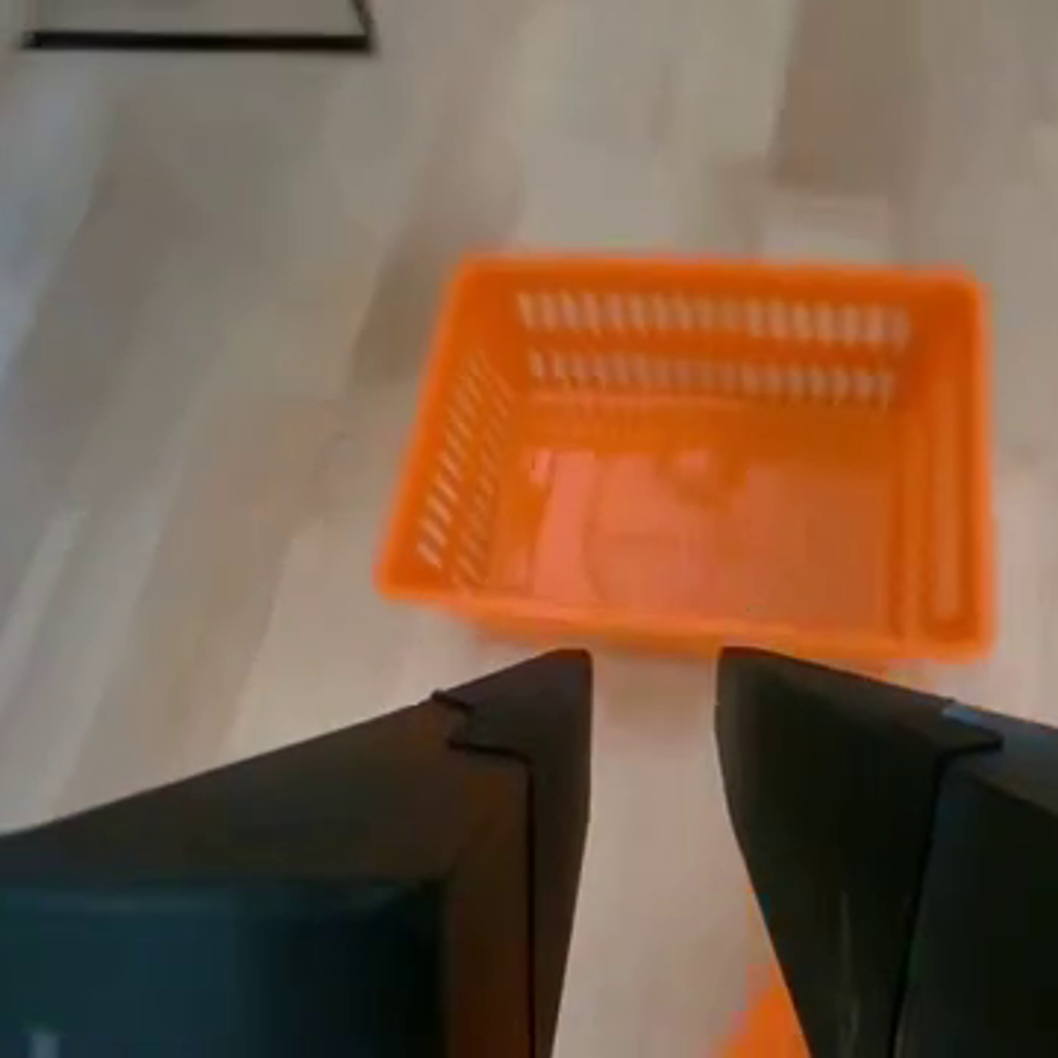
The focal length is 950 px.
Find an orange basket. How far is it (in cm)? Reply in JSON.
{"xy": [697, 474], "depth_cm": 31.0}
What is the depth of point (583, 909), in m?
0.260
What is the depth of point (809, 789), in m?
0.081
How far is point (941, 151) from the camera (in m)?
0.355
